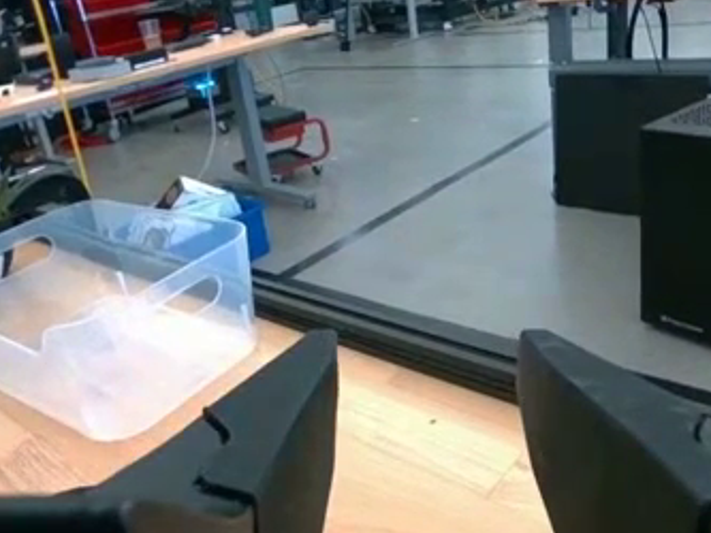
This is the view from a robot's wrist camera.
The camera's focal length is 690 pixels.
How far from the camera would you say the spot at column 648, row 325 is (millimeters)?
1838 millimeters or so.
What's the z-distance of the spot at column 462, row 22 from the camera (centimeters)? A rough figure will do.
Depth: 545 centimeters.
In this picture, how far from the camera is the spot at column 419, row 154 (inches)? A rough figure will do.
It's 139 inches away.
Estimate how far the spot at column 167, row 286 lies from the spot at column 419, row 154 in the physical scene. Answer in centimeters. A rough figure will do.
Straight line: 325 centimeters.
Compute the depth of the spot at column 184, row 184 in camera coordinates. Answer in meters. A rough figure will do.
The camera is 2.68 meters from the spot at column 184, row 184.
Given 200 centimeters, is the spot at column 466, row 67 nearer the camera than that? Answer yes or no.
no
